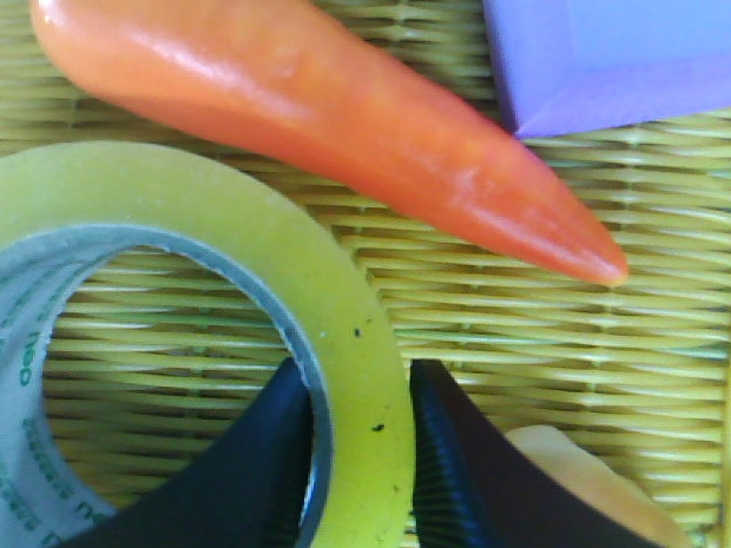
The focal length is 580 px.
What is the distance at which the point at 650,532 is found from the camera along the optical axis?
0.13 meters

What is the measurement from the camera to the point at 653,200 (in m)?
0.15

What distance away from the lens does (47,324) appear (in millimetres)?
144

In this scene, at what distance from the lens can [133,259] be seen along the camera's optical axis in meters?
0.15

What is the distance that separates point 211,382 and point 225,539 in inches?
3.97

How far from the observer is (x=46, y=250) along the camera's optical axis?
0.10m

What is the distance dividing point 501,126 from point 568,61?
0.05 m

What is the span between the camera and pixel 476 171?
0.13 meters

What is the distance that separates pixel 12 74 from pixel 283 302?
0.364 feet

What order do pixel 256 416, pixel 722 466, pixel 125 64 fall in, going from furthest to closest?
pixel 722 466 → pixel 125 64 → pixel 256 416

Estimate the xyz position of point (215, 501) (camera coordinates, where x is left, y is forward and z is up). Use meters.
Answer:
(0.017, 0.066, -0.026)

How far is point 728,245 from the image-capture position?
152mm

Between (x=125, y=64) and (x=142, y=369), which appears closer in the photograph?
(x=125, y=64)

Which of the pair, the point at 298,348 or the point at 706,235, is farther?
the point at 706,235

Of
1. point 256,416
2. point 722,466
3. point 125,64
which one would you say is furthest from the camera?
point 722,466

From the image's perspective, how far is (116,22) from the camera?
0.12 m

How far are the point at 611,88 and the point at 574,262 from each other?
46 millimetres

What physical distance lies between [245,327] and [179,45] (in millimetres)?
71

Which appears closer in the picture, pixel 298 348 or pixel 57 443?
pixel 298 348

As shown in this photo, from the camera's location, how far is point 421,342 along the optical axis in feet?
0.51

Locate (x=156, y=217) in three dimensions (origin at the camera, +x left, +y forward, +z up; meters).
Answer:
(0.034, 0.094, 0.009)

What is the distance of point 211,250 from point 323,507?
4.6cm

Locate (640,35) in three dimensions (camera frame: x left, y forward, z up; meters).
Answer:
(-0.044, 0.092, 0.038)
